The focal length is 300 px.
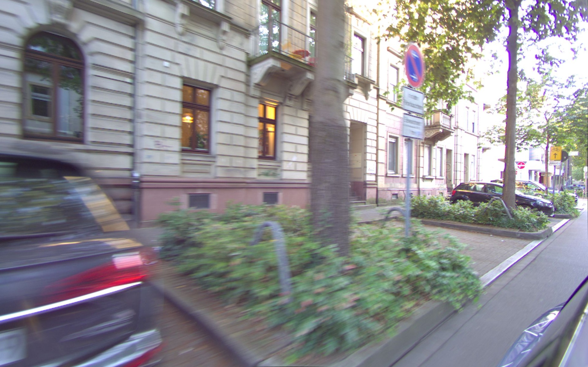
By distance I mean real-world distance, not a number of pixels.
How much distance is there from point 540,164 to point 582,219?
35005 mm

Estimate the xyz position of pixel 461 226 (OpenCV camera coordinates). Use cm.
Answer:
(532, 140, 944)

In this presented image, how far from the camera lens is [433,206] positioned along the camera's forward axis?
10774 millimetres

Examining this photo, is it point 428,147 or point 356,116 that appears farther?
point 428,147

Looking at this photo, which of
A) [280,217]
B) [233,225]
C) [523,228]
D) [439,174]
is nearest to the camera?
[280,217]

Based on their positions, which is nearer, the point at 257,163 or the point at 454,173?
the point at 257,163

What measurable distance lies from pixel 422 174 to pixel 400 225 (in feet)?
29.8

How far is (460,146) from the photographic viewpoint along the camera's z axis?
21.8 meters

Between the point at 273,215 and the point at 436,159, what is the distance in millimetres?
16662

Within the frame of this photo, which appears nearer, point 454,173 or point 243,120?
point 243,120

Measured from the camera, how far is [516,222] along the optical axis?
8796mm

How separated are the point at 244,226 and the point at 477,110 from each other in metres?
25.6

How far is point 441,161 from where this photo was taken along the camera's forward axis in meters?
20.2

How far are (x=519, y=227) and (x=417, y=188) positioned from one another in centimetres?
858

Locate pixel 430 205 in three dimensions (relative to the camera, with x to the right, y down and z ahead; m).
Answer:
(5.04, 0.90, 10.89)

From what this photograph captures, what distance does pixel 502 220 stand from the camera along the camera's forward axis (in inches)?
356

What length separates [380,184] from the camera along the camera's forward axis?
568 inches

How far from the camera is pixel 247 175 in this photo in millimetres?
9367

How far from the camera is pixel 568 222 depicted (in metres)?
11.7

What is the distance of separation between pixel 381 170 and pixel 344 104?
11.5 meters

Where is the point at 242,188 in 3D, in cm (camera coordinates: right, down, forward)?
(-142, 25, 908)

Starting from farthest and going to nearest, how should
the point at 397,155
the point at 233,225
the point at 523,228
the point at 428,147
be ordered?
the point at 428,147, the point at 397,155, the point at 523,228, the point at 233,225

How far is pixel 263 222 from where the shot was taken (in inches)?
205
